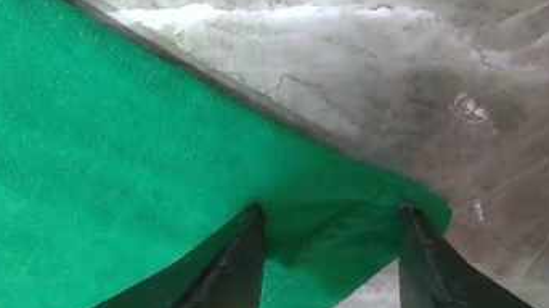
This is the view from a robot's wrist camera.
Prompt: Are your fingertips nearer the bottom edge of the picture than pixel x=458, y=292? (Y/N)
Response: N

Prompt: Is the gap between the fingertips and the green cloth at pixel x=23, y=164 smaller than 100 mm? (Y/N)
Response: Y

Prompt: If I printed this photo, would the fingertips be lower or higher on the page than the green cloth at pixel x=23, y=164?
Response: lower

